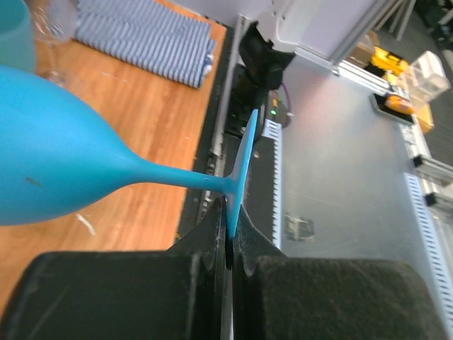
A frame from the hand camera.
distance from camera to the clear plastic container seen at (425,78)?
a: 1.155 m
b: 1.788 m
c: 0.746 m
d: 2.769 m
b: 1.788 m
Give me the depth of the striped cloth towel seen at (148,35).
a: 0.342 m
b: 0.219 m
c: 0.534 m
c: 0.534 m
